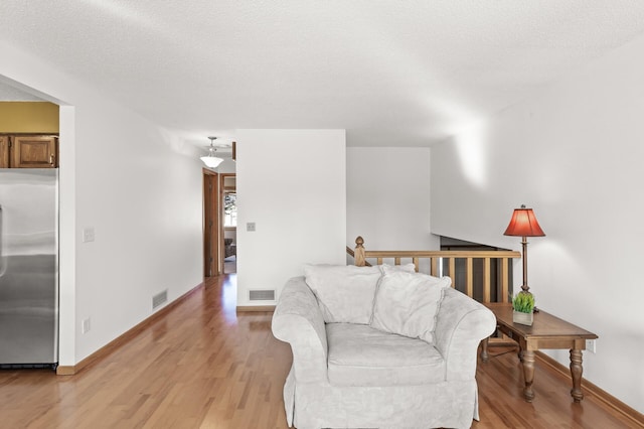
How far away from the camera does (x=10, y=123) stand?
132 inches

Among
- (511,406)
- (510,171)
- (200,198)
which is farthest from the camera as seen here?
(200,198)

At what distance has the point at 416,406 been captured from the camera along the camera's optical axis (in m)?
2.18

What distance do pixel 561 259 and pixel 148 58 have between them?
3572 millimetres

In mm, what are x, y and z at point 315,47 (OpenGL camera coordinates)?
(-44, 1121, -2471)

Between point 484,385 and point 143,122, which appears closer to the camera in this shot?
point 484,385

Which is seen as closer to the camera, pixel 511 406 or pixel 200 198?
pixel 511 406

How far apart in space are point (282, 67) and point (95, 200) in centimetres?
213

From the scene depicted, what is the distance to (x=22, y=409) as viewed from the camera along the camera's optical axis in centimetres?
250

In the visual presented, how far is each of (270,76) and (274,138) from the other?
195cm

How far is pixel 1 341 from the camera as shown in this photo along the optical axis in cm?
302

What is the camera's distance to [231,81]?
10.1 feet

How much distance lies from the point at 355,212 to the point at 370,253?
301 centimetres

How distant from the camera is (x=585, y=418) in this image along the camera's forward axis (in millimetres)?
2354

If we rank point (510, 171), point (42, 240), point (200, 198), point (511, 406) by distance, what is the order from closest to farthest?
point (511, 406) < point (42, 240) < point (510, 171) < point (200, 198)

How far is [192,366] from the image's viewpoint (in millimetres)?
3166

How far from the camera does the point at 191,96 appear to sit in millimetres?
3486

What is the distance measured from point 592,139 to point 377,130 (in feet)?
8.95

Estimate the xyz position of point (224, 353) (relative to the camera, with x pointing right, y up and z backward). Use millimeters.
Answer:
(-909, -1304, -3436)

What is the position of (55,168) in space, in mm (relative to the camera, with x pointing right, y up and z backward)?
(-2267, 390, -3127)

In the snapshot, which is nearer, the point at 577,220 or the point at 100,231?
the point at 577,220

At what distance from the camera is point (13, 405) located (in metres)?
2.54

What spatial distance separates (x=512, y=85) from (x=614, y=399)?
2.50 metres
